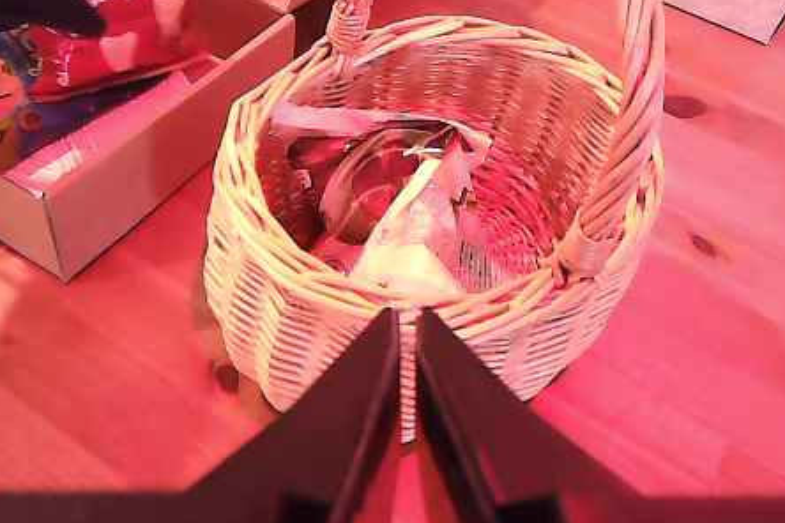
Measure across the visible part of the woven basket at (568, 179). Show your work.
Actual size ≈ 18.2 cm
Edges: (313, 47), (636, 264)
Size in pixels = √((636 - 313)² + (264 - 47)²) = 389 px
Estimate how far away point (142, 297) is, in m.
0.43
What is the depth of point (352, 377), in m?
0.10
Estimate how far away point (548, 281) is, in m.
0.32
